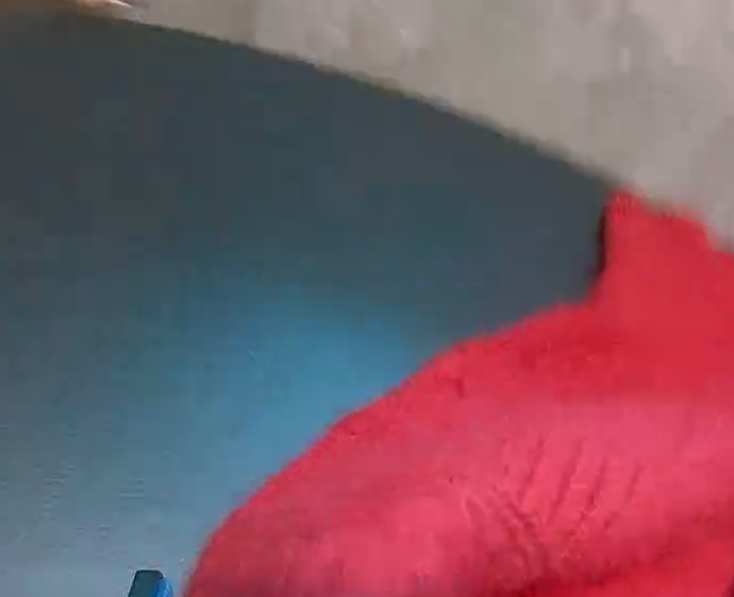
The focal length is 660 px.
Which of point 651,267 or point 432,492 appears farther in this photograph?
point 651,267

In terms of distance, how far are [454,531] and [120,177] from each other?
144 mm

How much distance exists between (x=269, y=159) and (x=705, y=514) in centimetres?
17.6

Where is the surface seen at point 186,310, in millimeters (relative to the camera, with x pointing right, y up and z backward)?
(-46, -3, -166)

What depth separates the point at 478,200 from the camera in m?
0.24

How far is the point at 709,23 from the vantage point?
44.3cm

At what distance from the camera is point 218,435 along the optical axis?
0.14 meters

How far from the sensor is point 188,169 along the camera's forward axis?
0.20 meters

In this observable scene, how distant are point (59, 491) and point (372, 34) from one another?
457mm

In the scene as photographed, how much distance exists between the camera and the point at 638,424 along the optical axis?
0.17 m

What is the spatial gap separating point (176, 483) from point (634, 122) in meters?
0.50

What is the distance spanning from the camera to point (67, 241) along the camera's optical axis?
0.17 m

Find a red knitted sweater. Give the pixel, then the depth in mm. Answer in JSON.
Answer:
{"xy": [618, 481], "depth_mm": 152}

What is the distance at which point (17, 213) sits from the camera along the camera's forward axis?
171 millimetres

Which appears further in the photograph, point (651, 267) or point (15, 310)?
point (651, 267)

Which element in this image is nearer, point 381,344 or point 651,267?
point 381,344

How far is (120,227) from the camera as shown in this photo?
0.18m

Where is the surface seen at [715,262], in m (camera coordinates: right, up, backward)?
(0.160, 0.022, -0.271)
